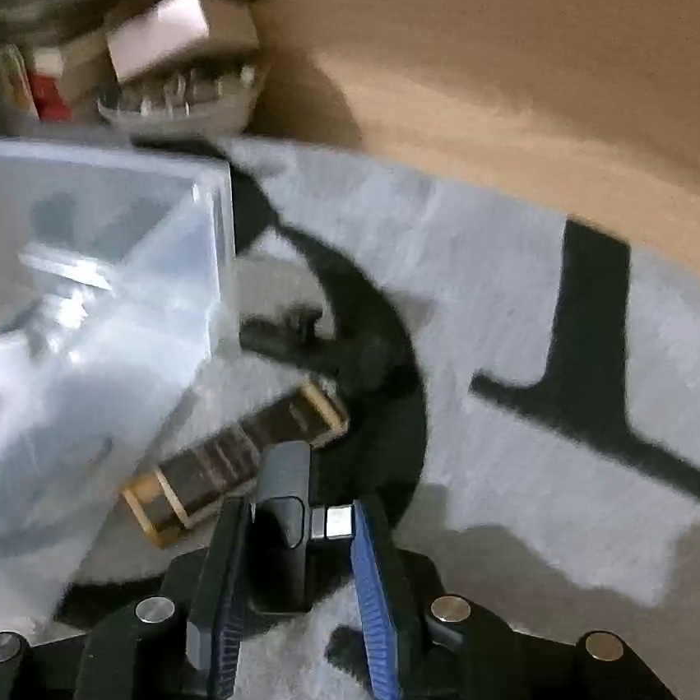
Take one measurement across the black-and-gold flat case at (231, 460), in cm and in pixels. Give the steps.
True size ≈ 8.0 cm
Endpoints: (136, 521), (335, 396)
Size in pixels = sqrt((335 - 136)^2 + (521 - 396)^2) = 235 px
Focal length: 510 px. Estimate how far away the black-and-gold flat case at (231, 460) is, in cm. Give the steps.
Depth = focal length * true size / size in pixels = 510 * 8.0 / 235 = 17.4 cm
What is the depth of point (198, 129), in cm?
27.1
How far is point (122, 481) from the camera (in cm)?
16.6
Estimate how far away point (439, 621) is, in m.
0.075
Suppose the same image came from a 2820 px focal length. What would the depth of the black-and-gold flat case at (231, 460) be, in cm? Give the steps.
Depth = focal length * true size / size in pixels = 2820 * 8.0 / 235 = 96.0 cm
